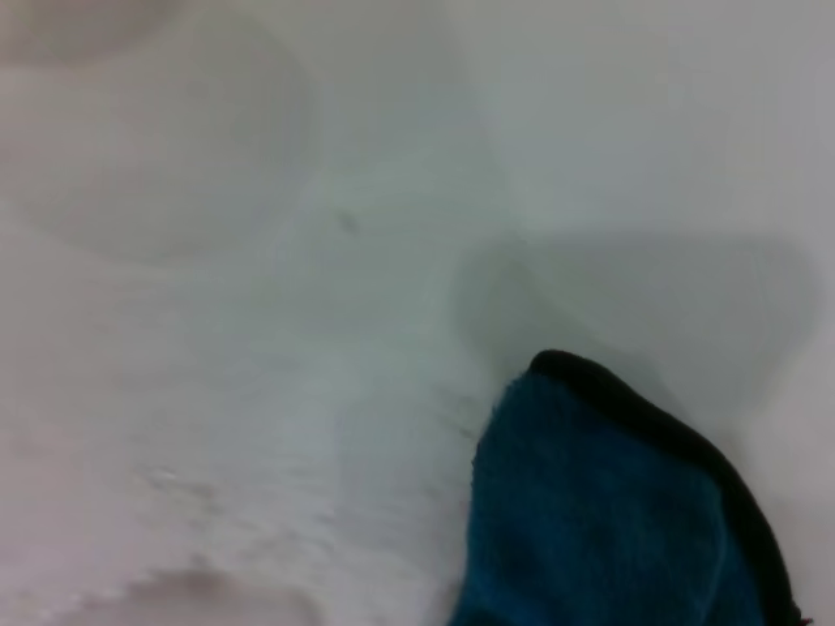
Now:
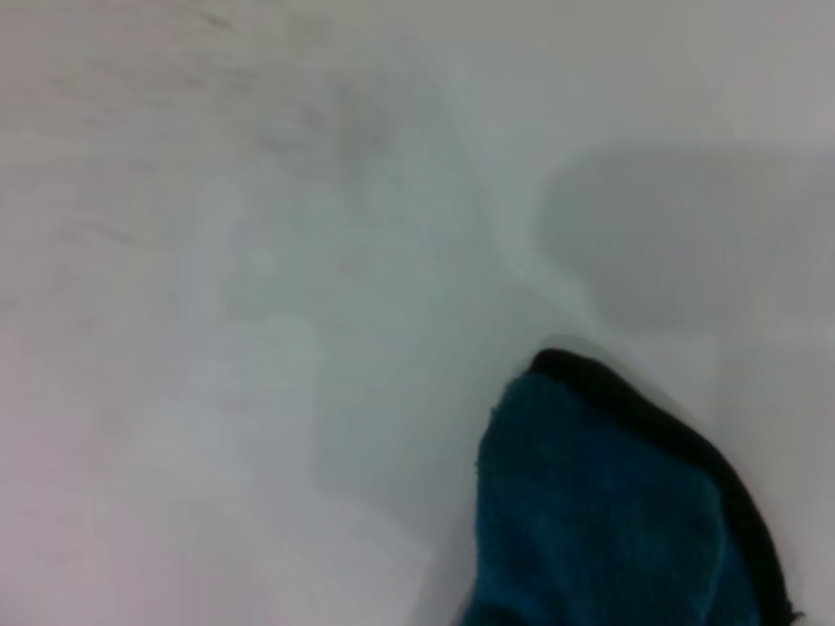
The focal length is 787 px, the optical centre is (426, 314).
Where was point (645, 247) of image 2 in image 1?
out of view
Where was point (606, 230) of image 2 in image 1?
out of view
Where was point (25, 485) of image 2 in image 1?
out of view
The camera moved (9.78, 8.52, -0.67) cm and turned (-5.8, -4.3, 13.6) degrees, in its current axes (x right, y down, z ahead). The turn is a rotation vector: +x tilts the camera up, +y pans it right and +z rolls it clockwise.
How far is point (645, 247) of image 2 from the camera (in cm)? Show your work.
Match in image 1: out of view, so can't triangulate
Estimated depth ~ 24.3 cm
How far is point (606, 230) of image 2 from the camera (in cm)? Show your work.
Match in image 1: out of view, so can't triangulate
Estimated depth ~ 24.0 cm
